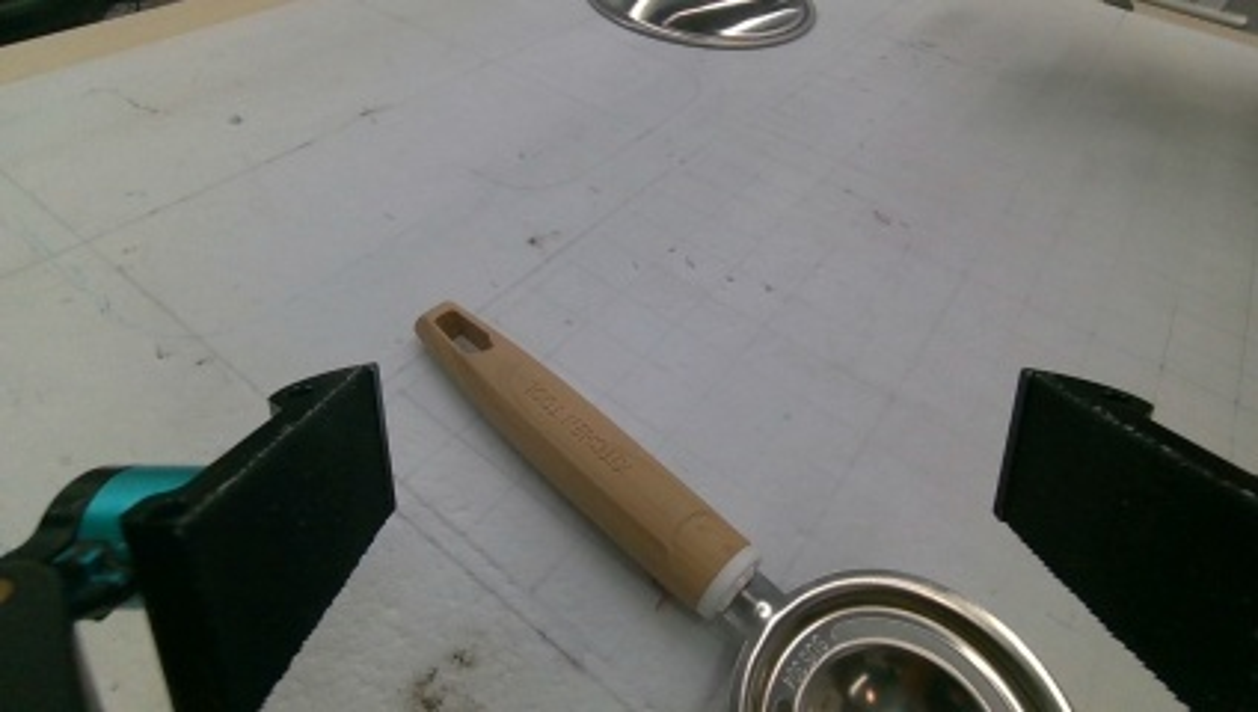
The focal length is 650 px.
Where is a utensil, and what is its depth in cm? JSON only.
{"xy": [870, 642], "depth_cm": 14.6}
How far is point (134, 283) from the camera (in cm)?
21.1
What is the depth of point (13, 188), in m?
0.237
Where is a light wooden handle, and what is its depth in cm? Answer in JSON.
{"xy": [654, 514], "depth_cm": 15.3}
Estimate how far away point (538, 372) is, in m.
0.182
